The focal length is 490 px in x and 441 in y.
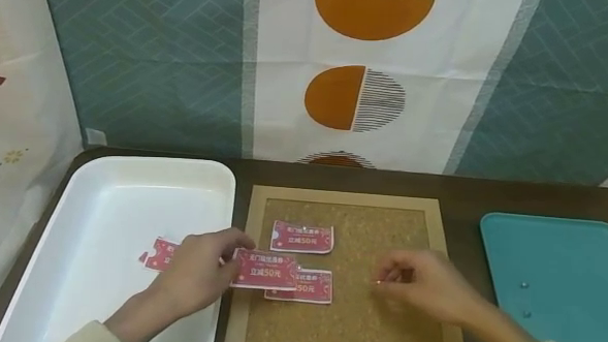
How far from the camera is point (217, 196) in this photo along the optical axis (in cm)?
73.1

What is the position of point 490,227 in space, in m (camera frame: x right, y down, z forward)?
(0.283, 0.093, 0.777)

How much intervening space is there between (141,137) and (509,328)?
2.048 ft

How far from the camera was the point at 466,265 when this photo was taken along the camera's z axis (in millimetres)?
738

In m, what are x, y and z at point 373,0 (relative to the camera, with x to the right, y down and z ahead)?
(0.090, -0.239, 0.595)

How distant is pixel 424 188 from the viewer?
847 millimetres

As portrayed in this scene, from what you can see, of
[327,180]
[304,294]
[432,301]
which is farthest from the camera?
[327,180]

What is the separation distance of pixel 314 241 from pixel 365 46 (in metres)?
0.323

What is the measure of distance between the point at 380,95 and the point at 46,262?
1.724 ft

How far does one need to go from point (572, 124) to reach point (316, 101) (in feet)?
1.274

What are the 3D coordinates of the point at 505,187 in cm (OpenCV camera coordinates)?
(34.3, 2.8, 85.7)

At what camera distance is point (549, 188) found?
0.857 meters

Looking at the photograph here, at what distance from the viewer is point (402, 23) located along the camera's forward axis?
2.032ft

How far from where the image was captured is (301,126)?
78.4cm

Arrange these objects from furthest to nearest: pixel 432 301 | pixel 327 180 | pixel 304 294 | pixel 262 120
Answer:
pixel 327 180 > pixel 262 120 > pixel 304 294 > pixel 432 301

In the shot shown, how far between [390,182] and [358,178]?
60 millimetres

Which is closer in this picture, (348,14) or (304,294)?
(348,14)

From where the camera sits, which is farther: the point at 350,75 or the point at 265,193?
the point at 265,193

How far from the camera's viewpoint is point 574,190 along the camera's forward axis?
33.39 inches

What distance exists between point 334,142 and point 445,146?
179 mm

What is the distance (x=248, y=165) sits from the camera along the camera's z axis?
903 mm

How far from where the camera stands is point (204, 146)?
852mm
